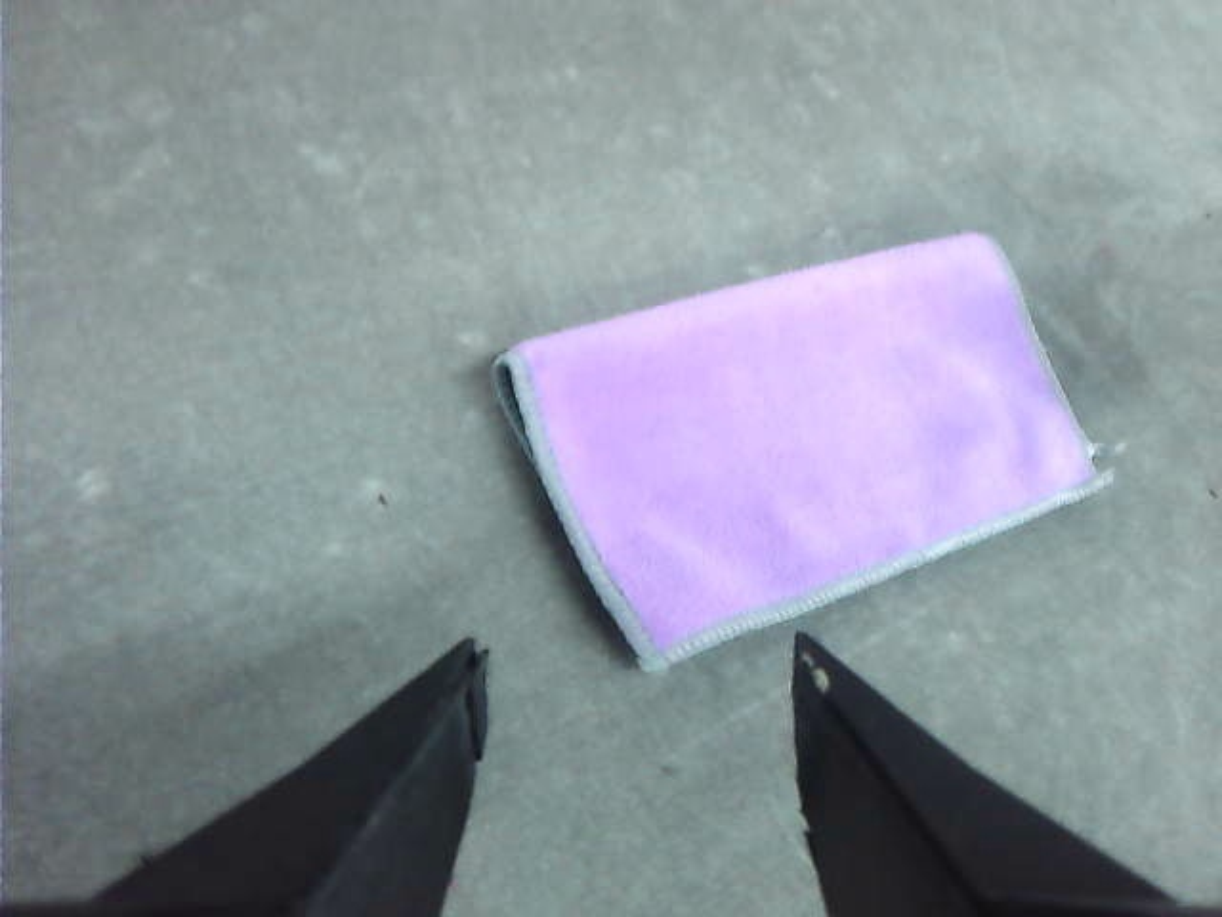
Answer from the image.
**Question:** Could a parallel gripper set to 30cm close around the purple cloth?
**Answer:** Yes.

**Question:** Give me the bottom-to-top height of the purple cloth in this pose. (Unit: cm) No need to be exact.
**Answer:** 2cm.

